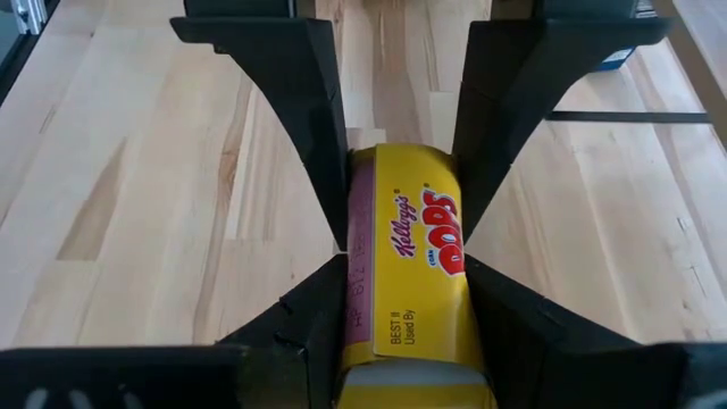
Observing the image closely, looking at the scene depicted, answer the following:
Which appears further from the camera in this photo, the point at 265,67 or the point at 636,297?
the point at 636,297

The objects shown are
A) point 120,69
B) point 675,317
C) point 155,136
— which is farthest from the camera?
point 120,69

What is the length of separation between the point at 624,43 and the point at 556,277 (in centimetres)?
25.2

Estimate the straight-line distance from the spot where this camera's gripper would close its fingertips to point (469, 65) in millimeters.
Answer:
68

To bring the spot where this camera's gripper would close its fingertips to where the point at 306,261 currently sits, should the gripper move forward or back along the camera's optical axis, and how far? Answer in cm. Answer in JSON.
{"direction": "forward", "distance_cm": 18.1}

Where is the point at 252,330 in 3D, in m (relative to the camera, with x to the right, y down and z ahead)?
(-0.020, 0.022, 0.063)

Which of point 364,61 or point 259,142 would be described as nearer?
point 259,142

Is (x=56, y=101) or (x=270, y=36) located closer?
(x=270, y=36)

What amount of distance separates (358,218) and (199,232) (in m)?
0.243

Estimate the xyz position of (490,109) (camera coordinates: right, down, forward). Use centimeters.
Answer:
(3.2, -2.5, 9.8)

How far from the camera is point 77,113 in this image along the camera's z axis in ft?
1.129

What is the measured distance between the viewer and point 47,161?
320 millimetres

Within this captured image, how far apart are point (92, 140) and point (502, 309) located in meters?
0.388

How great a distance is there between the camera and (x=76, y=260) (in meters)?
0.283

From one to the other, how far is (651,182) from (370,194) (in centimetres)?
35.1

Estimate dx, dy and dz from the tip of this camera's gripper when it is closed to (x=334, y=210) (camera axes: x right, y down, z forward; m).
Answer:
(-0.022, -0.016, 0.005)

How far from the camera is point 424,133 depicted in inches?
13.77

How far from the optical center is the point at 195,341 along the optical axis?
261 mm

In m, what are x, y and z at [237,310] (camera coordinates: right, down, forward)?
(-0.098, 0.079, 0.272)

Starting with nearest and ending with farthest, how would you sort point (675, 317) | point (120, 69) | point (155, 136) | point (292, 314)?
point (292, 314), point (675, 317), point (155, 136), point (120, 69)

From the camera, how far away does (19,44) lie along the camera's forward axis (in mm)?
380

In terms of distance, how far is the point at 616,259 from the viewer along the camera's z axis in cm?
30.1

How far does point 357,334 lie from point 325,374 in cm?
1.0

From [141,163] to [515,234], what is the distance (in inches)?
12.97

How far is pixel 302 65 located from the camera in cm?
8.4

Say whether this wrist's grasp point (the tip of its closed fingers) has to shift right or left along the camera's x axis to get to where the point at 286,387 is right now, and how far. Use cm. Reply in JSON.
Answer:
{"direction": "left", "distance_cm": 2.2}

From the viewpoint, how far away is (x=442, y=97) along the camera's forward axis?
37.1cm
